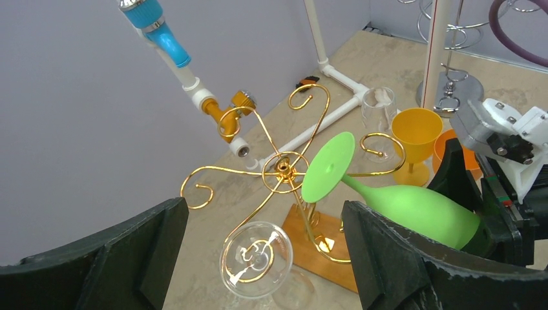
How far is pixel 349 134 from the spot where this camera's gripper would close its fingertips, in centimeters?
13.9

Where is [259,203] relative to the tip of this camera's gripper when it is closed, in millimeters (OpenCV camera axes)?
(-37, 91, 537)

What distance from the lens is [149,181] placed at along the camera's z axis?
70.1 centimetres

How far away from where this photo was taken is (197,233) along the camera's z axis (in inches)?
27.21

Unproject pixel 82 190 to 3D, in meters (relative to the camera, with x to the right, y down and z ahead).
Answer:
(-0.426, 0.075, 0.602)

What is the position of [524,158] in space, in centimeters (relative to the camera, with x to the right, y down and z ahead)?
(17.0, 0.2, 19.0)

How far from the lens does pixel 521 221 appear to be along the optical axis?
0.20 metres

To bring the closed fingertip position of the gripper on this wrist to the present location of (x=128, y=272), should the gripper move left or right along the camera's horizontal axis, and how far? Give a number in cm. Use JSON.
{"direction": "left", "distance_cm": 4.2}

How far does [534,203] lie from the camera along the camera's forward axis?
211 mm

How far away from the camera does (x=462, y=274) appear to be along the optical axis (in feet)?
0.18

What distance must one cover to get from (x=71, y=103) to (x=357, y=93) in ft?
2.15

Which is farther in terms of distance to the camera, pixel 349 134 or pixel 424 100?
pixel 424 100

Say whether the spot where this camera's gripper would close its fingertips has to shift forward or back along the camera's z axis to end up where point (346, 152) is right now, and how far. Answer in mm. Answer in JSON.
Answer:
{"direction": "forward", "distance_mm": 99}

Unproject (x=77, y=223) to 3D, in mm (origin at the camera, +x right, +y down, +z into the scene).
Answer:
(-454, 154, 627)

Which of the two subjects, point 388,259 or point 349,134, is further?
point 349,134

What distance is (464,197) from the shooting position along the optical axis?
11.82 inches

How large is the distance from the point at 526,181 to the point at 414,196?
0.264 ft

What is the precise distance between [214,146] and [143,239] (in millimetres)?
698

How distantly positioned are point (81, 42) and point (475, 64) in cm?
90.4

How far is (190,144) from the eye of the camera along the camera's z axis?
73.5 cm

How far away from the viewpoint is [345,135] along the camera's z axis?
0.860 feet

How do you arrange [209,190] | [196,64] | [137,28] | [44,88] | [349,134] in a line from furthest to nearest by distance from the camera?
[209,190] → [196,64] → [44,88] → [137,28] → [349,134]

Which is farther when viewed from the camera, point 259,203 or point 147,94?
point 259,203

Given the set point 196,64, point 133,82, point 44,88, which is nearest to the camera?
point 44,88

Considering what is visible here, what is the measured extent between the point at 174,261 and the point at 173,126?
59.6 cm

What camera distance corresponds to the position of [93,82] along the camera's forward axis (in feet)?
1.74

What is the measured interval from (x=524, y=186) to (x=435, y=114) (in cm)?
31.4
